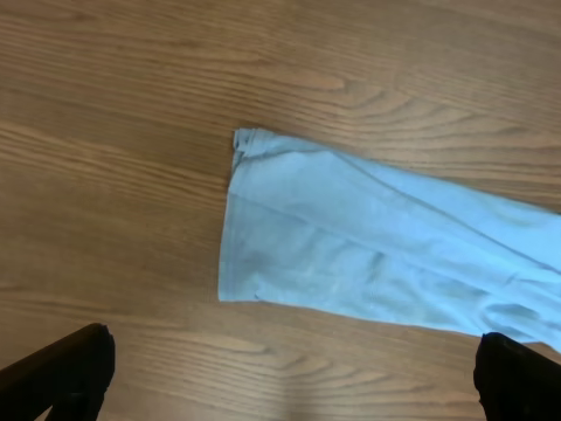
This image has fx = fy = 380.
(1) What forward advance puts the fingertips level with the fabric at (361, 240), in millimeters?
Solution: 260
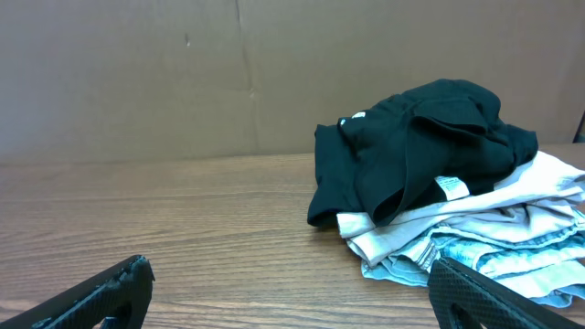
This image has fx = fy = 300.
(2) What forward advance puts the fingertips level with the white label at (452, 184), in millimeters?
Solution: 208
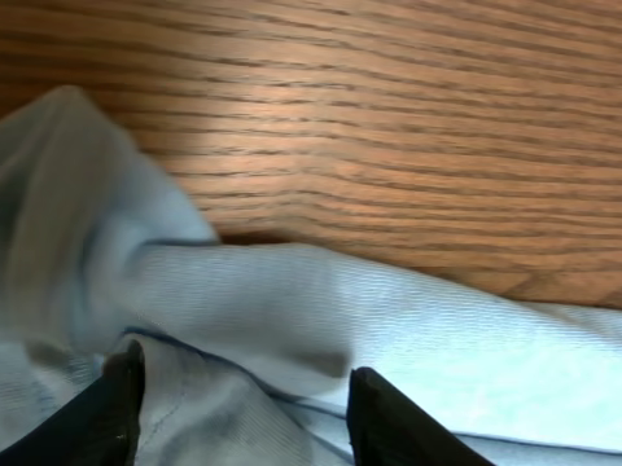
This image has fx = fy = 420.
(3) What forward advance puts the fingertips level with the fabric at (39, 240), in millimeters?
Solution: 11
